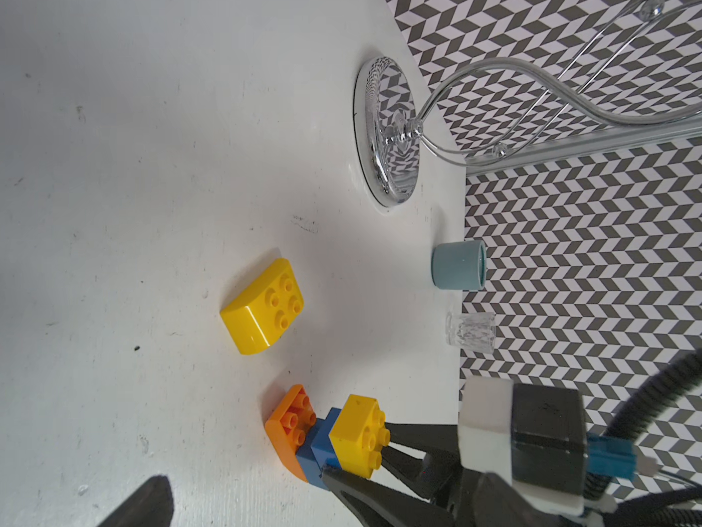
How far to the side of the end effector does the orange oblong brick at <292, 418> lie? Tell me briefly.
0.007 meters left.
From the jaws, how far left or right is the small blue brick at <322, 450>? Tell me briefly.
0.014 meters right or so.
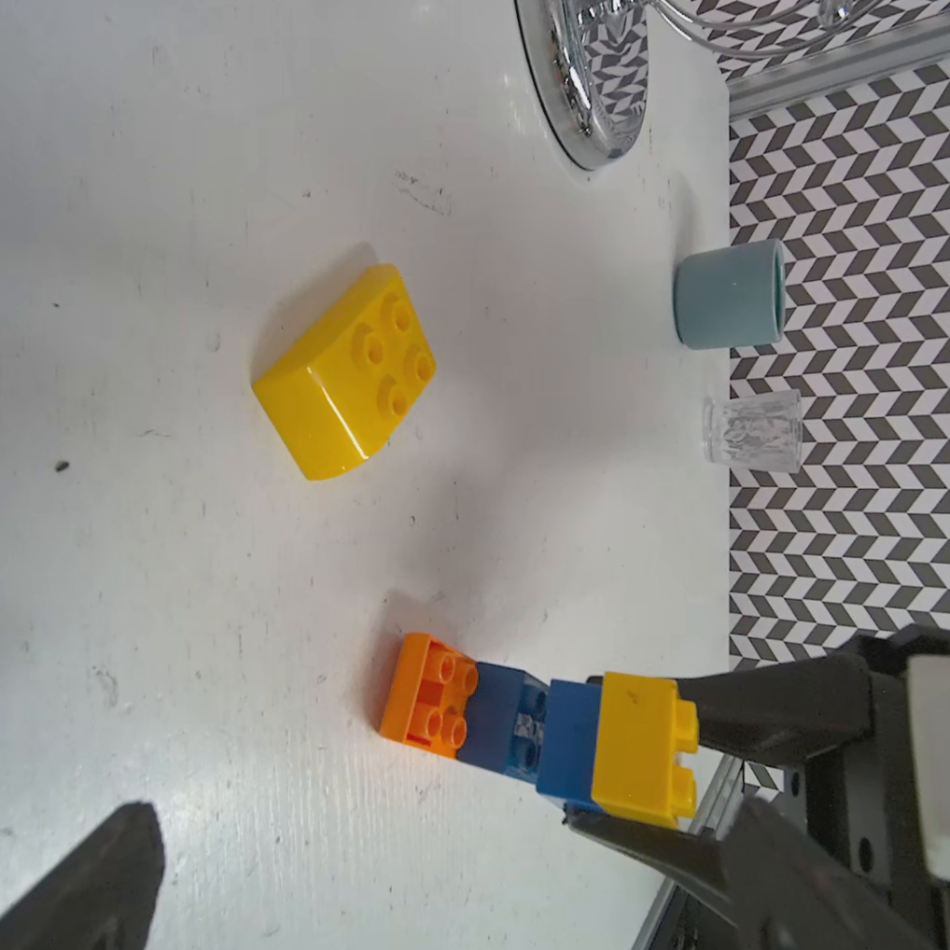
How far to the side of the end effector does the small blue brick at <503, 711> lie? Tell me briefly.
0.034 meters right.
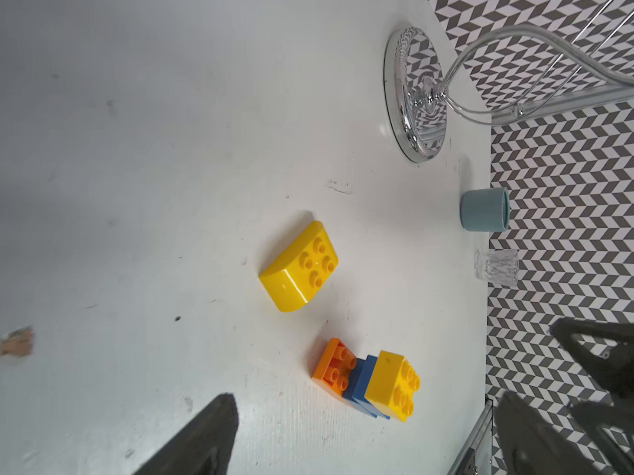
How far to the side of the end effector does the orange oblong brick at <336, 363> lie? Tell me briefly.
0.009 meters left.
